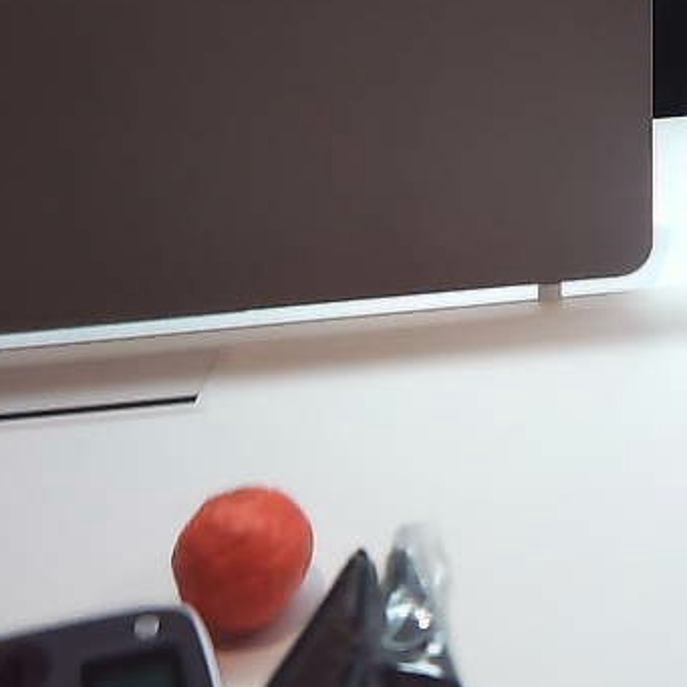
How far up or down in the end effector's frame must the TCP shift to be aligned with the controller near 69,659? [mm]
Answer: Go 329 mm down.
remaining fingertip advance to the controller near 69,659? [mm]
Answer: Estimated 196 mm.
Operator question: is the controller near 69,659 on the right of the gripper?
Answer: No
